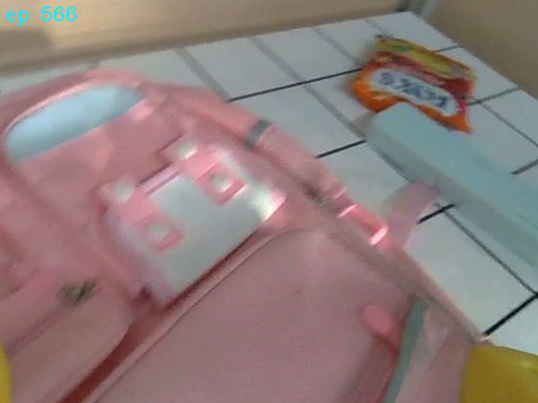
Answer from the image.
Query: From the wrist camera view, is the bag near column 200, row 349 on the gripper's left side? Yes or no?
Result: yes
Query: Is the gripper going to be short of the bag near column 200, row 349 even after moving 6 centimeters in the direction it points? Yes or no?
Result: yes
